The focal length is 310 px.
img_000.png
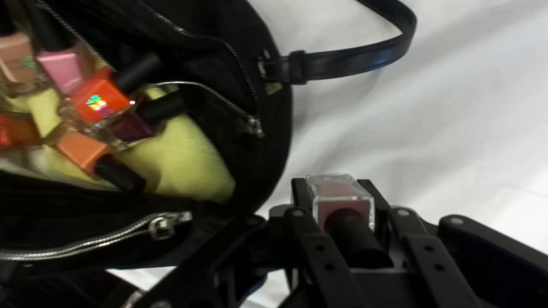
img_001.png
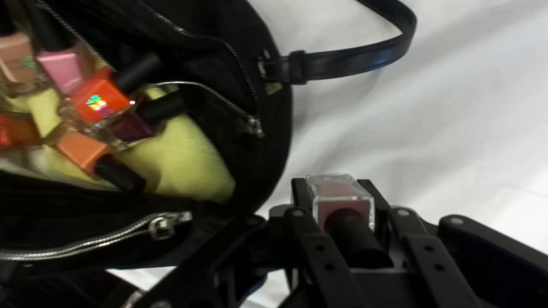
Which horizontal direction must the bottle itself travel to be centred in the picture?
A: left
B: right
B
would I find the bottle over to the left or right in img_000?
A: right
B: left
B
